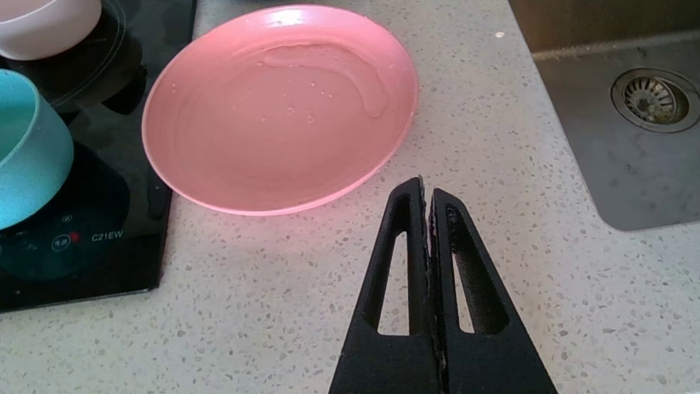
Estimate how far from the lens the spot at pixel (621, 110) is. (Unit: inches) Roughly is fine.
23 inches from the camera.

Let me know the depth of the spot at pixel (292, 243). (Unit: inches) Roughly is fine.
Somewhere near 12 inches.

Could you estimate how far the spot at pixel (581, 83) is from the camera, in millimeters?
608 millimeters.

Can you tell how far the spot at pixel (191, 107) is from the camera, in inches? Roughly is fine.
That's 15 inches.

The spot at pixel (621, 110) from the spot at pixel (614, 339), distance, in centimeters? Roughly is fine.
43 centimeters or so.

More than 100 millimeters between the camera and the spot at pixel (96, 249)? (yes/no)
yes

